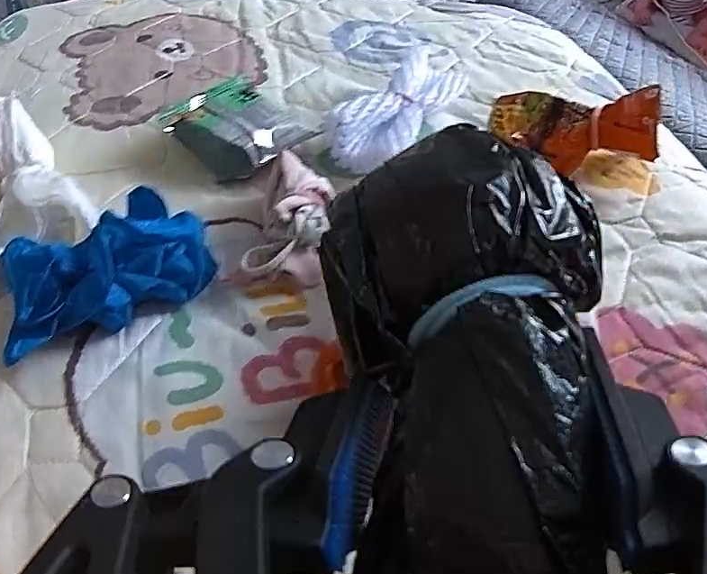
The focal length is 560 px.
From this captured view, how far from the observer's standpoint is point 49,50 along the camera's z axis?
46.5 cm

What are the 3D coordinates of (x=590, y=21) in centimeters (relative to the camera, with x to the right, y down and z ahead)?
(54.0, -62.5, 110.7)

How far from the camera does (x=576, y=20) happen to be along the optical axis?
108.7cm

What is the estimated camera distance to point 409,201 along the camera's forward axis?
10.9 cm

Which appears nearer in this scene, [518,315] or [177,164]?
[518,315]

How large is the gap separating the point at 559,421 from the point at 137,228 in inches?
8.47

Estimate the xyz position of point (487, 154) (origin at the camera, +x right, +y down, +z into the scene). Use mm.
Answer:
(28, -28, 112)

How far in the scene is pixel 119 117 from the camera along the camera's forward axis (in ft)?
1.242

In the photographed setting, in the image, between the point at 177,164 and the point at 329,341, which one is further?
the point at 177,164

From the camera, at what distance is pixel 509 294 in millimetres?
98

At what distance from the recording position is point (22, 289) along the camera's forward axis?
217 mm

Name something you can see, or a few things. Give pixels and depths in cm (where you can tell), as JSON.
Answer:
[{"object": "blue band", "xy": [485, 289]}, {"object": "orange wrapper", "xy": [584, 132], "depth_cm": 34.1}, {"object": "blue bag", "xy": [106, 268], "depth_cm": 23.2}]

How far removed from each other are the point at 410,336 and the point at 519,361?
0.022 meters

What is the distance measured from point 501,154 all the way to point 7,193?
0.236 m

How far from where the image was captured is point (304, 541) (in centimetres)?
7.2

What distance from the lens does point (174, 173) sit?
33.8cm

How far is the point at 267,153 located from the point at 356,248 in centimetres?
24.4

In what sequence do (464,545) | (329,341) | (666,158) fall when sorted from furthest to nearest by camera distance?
1. (666,158)
2. (329,341)
3. (464,545)
